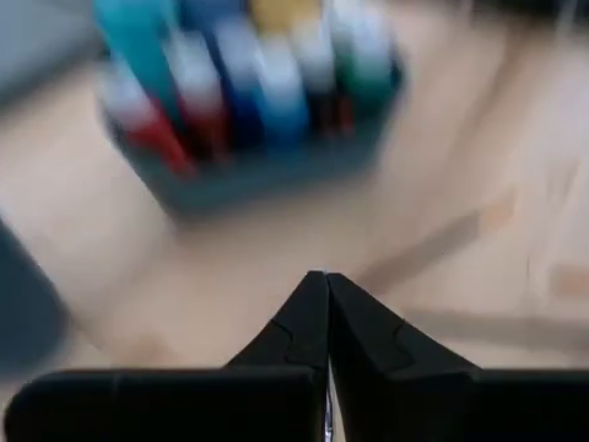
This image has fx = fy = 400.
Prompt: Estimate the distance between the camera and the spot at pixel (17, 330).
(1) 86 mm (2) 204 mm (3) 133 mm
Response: (2)

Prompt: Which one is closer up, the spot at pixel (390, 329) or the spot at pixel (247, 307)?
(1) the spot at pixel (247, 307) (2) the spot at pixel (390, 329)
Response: (2)

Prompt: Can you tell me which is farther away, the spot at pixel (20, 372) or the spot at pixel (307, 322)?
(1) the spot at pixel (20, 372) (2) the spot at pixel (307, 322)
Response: (1)

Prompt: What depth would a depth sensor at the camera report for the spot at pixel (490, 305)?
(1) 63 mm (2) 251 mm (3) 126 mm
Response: (2)

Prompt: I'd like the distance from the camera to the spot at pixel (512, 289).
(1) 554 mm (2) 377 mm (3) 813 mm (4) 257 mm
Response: (4)

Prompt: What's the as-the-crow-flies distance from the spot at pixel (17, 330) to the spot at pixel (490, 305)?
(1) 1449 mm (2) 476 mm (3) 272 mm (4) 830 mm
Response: (3)

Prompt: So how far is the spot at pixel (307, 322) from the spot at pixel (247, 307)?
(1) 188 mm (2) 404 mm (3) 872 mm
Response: (1)

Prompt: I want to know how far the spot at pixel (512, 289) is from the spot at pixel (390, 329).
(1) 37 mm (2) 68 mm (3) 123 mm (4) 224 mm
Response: (4)

